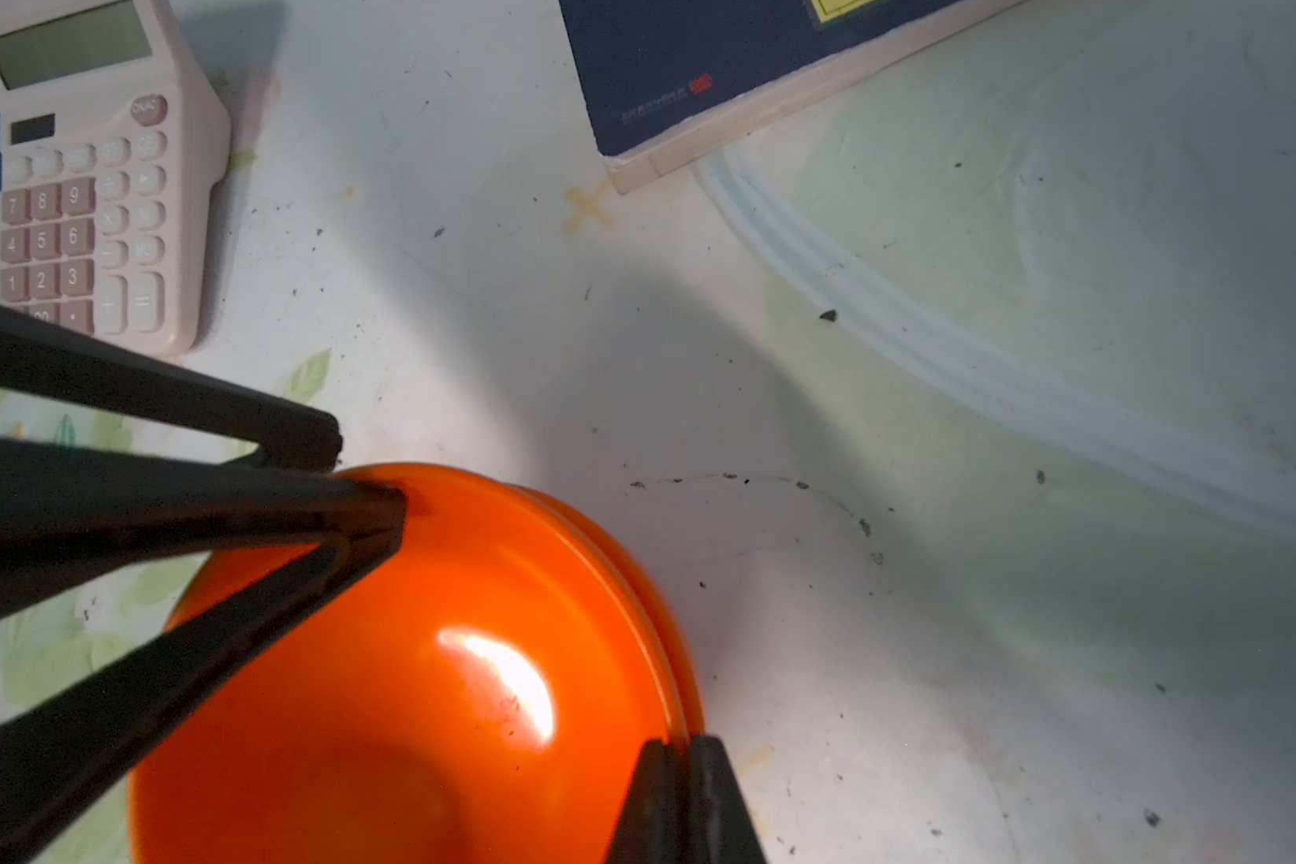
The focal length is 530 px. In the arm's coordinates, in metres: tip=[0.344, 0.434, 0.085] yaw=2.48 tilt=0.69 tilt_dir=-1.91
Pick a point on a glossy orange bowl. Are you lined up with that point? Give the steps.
Glossy orange bowl: at (406, 765)
Where the gripper would land, going straight down: (735, 678)
Offset right in the picture ≈ -0.076 m
Offset up in the picture ≈ -0.016 m
Picture right, in the arm's axes = (cos(yaw), sin(yaw)) = (cos(2.48), sin(2.48)) = (-0.789, 0.614)
Picture up, in the arm's axes = (-sin(yaw), cos(yaw)) = (-0.614, -0.789)
Move = offset right × picture right + offset up × picture up = -0.076 × (-0.789, 0.614) + (-0.016) × (-0.614, -0.789) = (0.070, -0.034) m
Goal = tip + move = (0.344, 0.434) + (0.070, -0.034) = (0.414, 0.400) m
Distance to move = √(0.070² + (-0.034)²) = 0.078 m
Lined up (within 0.02 m)? 0.078 ≥ 0.02, so no
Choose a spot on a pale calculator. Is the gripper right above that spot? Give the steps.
Pale calculator: at (112, 112)
Where the gripper would land, going straight down: (735, 678)
Offset right in the picture ≈ -0.258 m
Offset up in the picture ≈ 0.203 m
Picture right, in the arm's axes = (cos(yaw), sin(yaw)) = (cos(2.48), sin(2.48)) = (-0.789, 0.614)
Picture up, in the arm's axes = (-sin(yaw), cos(yaw)) = (-0.614, -0.789)
Move = offset right × picture right + offset up × picture up = -0.258 × (-0.789, 0.614) + 0.203 × (-0.614, -0.789) = (0.079, -0.319) m
Goal = tip + move = (0.344, 0.434) + (0.079, -0.319) = (0.423, 0.115) m
Distance to move = √(0.079² + (-0.319)²) = 0.329 m
Lined up (within 0.02 m)? 0.329 ≥ 0.02, so no
